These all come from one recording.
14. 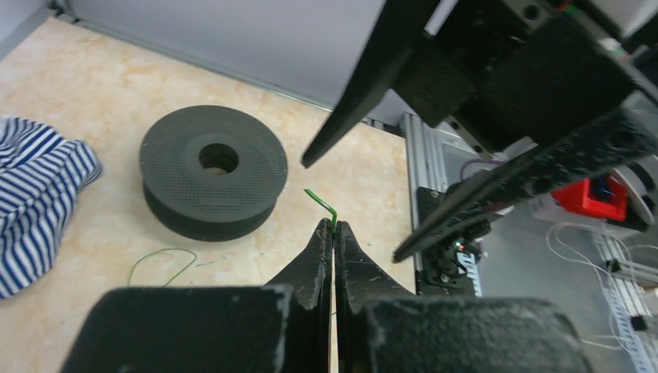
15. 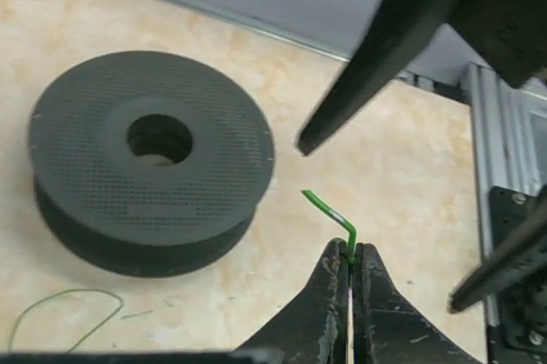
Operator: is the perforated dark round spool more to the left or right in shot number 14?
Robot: left
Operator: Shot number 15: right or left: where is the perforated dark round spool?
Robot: left
